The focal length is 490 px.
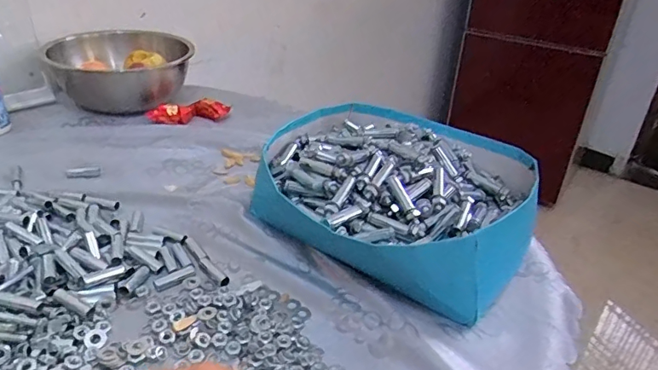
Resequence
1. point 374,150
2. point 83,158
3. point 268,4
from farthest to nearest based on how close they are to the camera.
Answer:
point 268,4
point 83,158
point 374,150

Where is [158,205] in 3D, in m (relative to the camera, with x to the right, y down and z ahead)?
(-0.203, 0.025, 0.578)

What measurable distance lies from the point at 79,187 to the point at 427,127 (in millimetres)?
445

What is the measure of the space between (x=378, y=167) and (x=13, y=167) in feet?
1.550

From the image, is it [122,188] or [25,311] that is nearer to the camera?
[25,311]

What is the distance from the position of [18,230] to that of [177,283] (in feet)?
0.561

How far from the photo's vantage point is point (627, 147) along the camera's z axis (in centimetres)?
225.9

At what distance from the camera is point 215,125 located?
30.41 inches

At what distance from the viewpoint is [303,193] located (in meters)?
0.486

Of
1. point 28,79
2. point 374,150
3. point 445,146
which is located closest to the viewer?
point 374,150

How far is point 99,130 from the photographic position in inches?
29.25

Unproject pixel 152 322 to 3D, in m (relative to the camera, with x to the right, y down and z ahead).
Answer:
(-0.154, 0.120, 0.422)

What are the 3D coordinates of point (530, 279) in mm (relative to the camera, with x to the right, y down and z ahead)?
(212, 99, 512)

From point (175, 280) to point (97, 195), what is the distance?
7.62 inches

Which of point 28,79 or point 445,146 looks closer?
point 445,146

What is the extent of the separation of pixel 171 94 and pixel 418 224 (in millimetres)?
542

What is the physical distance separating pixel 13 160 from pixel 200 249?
0.331 metres

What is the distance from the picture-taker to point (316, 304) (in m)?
0.455

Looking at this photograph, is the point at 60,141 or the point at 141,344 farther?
the point at 60,141

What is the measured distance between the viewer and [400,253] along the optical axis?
41.1 cm

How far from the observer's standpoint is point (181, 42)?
855mm

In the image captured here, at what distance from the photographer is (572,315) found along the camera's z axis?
47.5cm

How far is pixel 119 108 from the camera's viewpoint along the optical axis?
797mm
